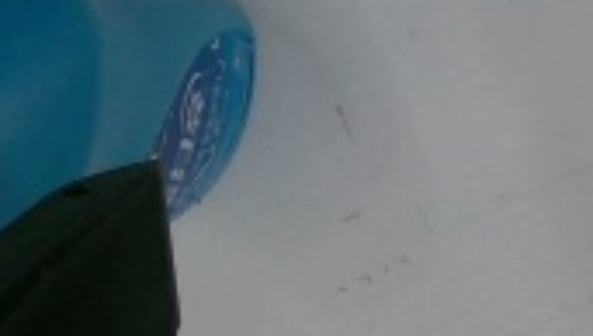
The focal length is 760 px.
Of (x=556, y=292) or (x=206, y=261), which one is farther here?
(x=206, y=261)

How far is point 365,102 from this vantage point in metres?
0.31

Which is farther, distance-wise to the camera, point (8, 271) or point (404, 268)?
point (404, 268)

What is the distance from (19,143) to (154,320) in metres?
0.07

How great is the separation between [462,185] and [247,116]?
9.2 centimetres

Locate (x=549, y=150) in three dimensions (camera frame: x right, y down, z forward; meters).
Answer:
(0.104, -0.007, 0.299)

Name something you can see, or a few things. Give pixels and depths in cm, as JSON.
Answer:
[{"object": "bottle", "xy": [8, 91], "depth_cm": 15.7}]

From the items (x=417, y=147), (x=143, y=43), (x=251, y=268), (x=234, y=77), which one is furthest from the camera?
(x=251, y=268)

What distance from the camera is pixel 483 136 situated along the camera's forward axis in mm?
303

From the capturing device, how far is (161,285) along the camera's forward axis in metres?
0.10

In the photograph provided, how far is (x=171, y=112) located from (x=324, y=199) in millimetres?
111

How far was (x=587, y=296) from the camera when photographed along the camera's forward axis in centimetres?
30.8

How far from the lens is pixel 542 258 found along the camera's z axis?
308 mm

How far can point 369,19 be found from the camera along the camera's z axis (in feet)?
0.99

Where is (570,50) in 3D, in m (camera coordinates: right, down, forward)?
(0.111, -0.048, 0.291)

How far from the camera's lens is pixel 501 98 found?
0.30 m

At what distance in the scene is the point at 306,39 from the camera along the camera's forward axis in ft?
1.01

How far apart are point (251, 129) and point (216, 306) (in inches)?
3.06
